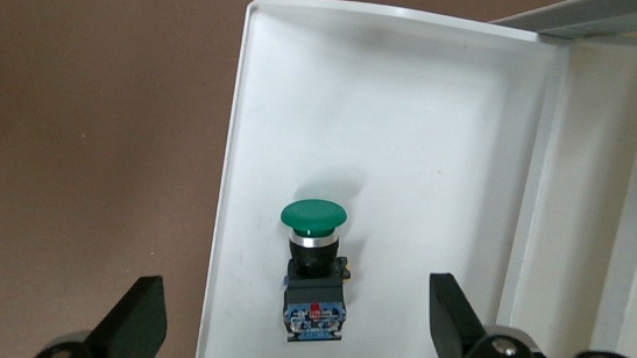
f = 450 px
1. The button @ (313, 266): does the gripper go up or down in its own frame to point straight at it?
down
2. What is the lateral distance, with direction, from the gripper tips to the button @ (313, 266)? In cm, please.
right by 0.4
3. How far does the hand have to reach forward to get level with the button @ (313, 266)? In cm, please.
9.0
